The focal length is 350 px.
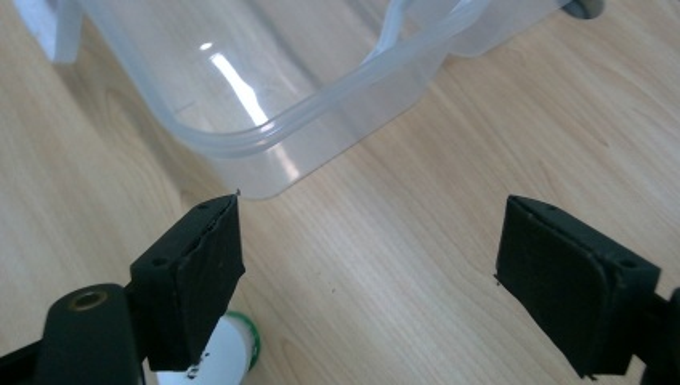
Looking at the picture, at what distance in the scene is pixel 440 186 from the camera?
251mm

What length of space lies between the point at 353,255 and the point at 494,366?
0.11 m

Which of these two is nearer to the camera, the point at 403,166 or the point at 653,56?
the point at 403,166

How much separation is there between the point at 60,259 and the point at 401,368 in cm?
22.1

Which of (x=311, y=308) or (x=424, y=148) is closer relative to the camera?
(x=311, y=308)

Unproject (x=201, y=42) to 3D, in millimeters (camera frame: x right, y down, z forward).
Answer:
(-106, -115, 266)

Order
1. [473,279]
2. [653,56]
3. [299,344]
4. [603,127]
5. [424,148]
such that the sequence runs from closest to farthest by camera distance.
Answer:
1. [299,344]
2. [473,279]
3. [424,148]
4. [603,127]
5. [653,56]

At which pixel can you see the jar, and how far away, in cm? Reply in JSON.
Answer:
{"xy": [223, 356], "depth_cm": 16.5}

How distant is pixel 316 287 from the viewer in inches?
8.75

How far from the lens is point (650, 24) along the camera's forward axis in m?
0.32

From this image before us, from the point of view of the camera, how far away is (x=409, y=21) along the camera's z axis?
29.3cm

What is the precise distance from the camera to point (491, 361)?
0.719ft

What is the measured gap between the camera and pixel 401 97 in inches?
10.60

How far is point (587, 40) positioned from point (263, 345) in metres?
0.36

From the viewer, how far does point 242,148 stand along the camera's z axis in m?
0.14

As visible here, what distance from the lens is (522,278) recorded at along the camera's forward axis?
0.09 metres

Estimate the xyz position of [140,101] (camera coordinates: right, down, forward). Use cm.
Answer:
(-14.3, -6.5, 24.9)

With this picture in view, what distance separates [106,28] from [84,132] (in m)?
0.12
